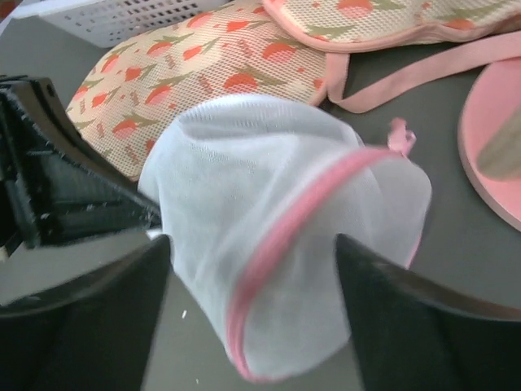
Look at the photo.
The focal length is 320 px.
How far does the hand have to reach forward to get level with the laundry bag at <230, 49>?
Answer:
Approximately 216 mm.
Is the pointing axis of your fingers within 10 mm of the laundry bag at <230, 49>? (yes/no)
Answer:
no
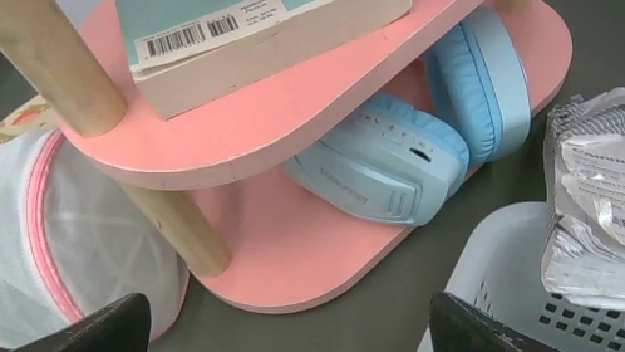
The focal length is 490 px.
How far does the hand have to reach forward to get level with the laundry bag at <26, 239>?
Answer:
Approximately 104 mm.
